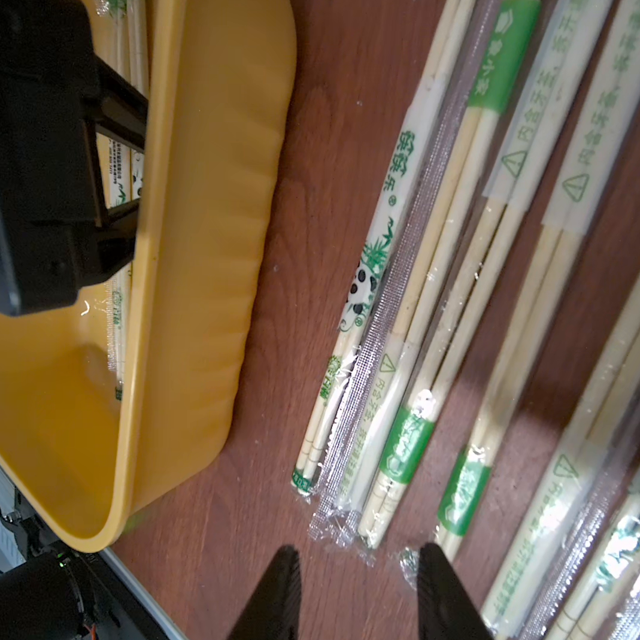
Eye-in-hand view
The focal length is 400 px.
Query: Quick sanity check: is the shallow yellow tray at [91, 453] closer than 80mm to the end effector tips? (Y/N)
Result: N
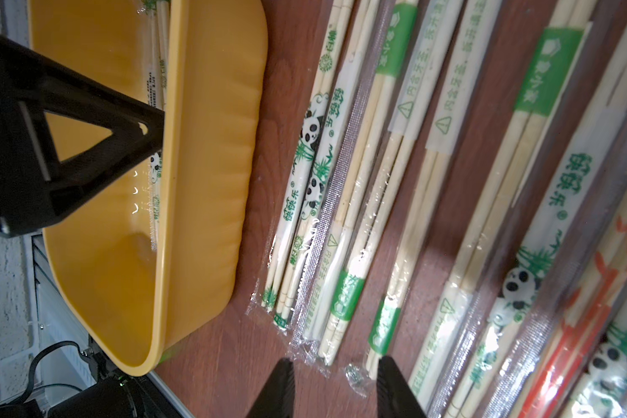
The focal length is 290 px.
Query: Quick sanity check: is the shallow yellow tray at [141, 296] closer than 370mm to the end effector tips? (Y/N)
Result: Y
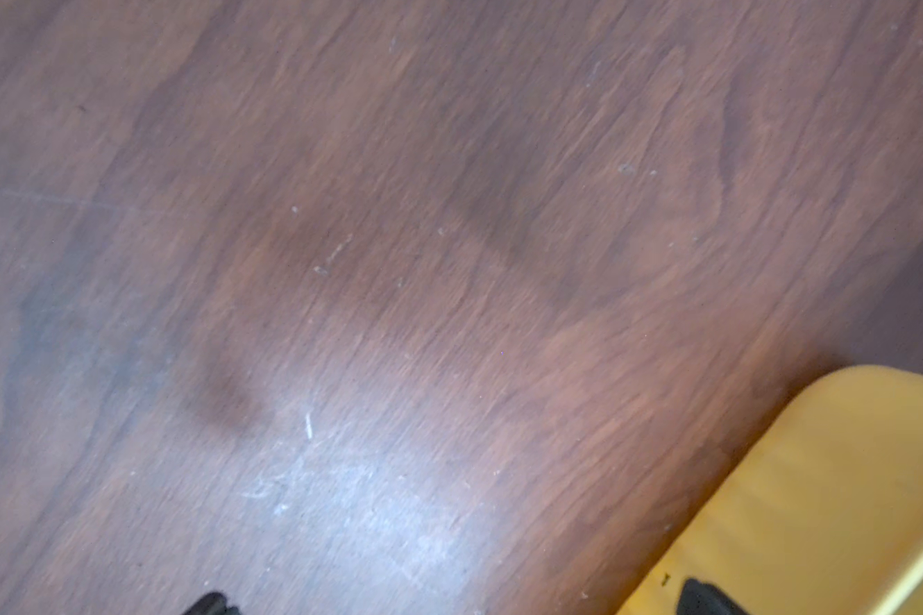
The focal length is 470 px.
Query: Quick sanity check: is the shallow yellow tray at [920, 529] closer than 50mm to the end effector tips? (Y/N)
Result: N
